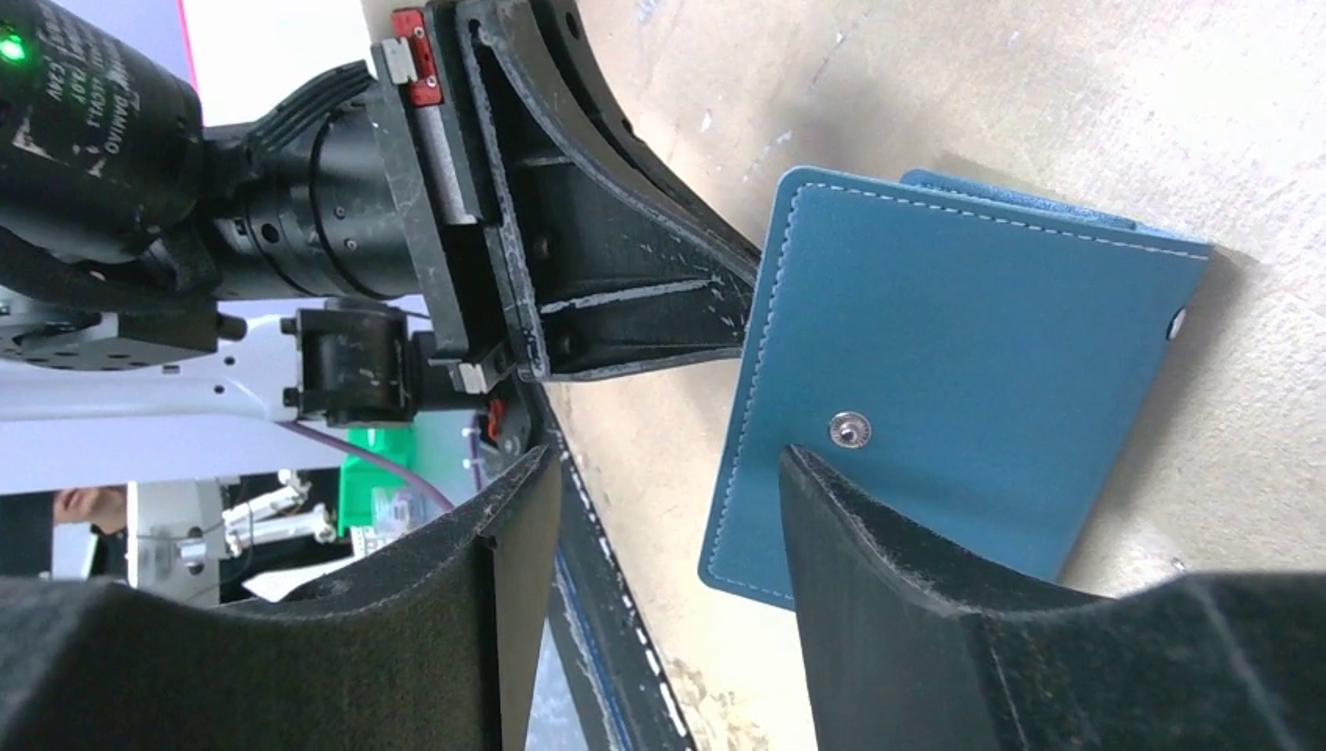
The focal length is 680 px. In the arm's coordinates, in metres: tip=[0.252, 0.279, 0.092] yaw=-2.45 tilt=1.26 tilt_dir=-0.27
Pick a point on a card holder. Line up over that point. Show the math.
Card holder: at (964, 313)
Going straight down, the gripper lands at: (720, 453)
Gap right in the picture ≈ 0.045 m
Gap up in the picture ≈ 0.029 m
Picture right, in the arm's axes = (cos(yaw), sin(yaw)) = (cos(-2.45), sin(-2.45)) = (-0.770, -0.638)
Picture up, in the arm's axes = (-sin(yaw), cos(yaw)) = (0.638, -0.770)
Move = gap right × picture right + gap up × picture up = 0.045 × (-0.770, -0.638) + 0.029 × (0.638, -0.770) = (-0.016, -0.051) m
New position = tip + move = (0.252, 0.279) + (-0.016, -0.051) = (0.236, 0.228) m
Distance to move = √((-0.016)² + (-0.051)²) = 0.053 m
Lined up before moving (within 0.02 m)? 0.053 ≥ 0.02, so no
